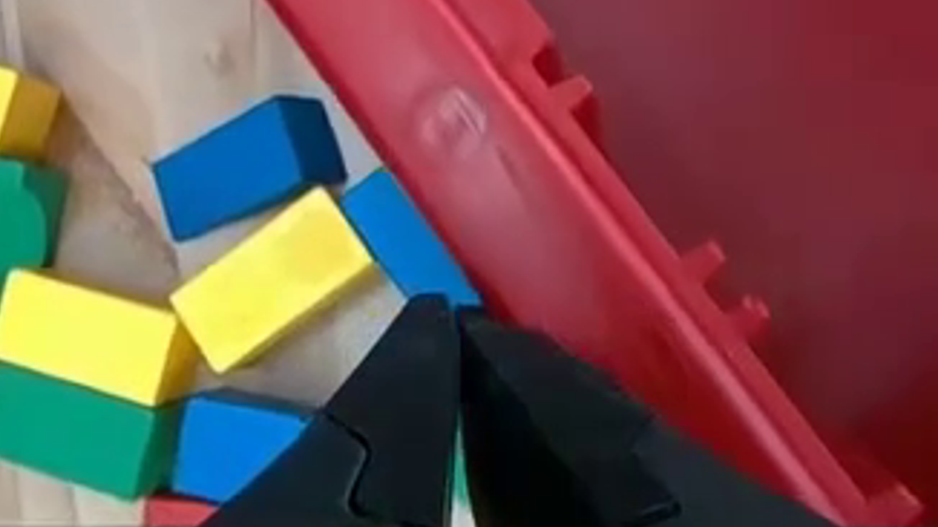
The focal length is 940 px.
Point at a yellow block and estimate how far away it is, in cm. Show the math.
Location: (297, 260)
Endpoints: (195, 338), (347, 225)
Apparent span = sqrt((347 - 195)**2 + (338 - 225)**2) = 189 px
Actual span ~ 6.0 cm
Distance = focal length * actual span / apparent span = 940 * 6.0 / 189 = 29.8 cm
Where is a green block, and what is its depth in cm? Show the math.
Location: (56, 427)
Endpoints: (62, 479), (84, 389)
Apparent span = sqrt((84 - 62)**2 + (479 - 389)**2) = 93 px
Actual span ~ 3.0 cm
Distance = focal length * actual span / apparent span = 940 * 3.0 / 93 = 30.3 cm
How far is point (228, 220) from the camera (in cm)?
32.4
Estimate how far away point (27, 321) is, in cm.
30.6
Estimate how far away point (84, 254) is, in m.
0.336
